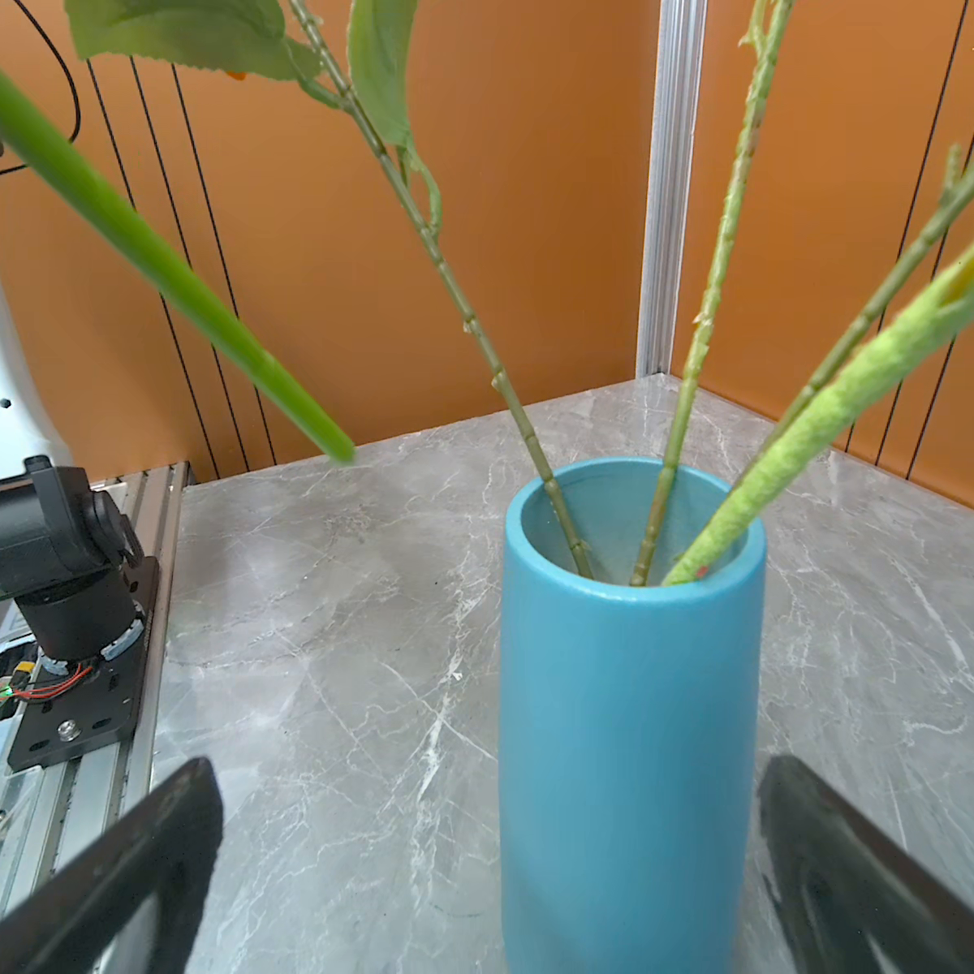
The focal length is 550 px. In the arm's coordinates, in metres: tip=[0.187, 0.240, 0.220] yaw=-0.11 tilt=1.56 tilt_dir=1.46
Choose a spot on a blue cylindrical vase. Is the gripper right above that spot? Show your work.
Blue cylindrical vase: at (631, 717)
Going straight down, the gripper lands: below the image
Error right in the image ≈ 0.036 m
Error up in the image ≈ 0.032 m
Image right, in the arm's axes = (cos(yaw), sin(yaw)) = (cos(-0.11), sin(-0.11)) = (0.994, -0.110)
Image up, in the arm's axes = (-sin(yaw), cos(yaw)) = (0.110, 0.994)
Move = error right × image right + error up × image up = 0.036 × (0.994, -0.110) + 0.032 × (0.110, 0.994) = (0.039, 0.028) m
Goal = tip + move = (0.187, 0.240) + (0.039, 0.028) = (0.226, 0.268) m
Length of the move = √(0.039² + 0.028²) = 0.048 m
Lined up (within 0.02 m)? 0.048 ≥ 0.02, so no
